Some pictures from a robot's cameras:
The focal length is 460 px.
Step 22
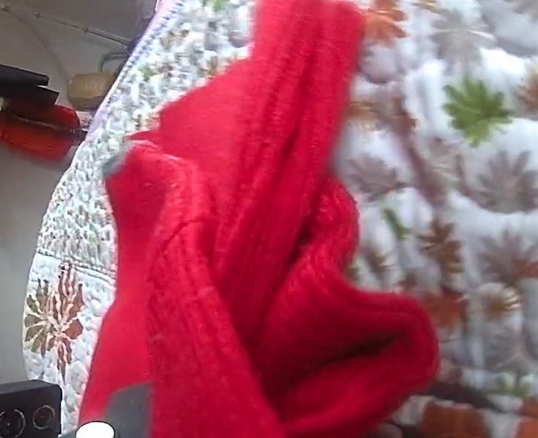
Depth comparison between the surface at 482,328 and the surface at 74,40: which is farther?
surface at 74,40
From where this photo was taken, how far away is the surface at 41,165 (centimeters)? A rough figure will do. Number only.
236
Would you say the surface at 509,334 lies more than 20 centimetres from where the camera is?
nope
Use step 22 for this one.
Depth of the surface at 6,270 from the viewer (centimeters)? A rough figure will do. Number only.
223
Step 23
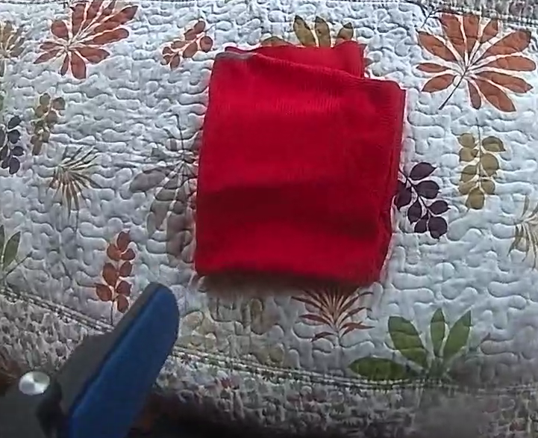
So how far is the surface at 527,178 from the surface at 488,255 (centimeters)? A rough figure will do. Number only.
12
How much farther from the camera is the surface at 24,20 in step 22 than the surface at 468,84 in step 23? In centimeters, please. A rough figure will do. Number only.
169
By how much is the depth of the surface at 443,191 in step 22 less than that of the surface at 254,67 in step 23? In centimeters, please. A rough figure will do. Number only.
49
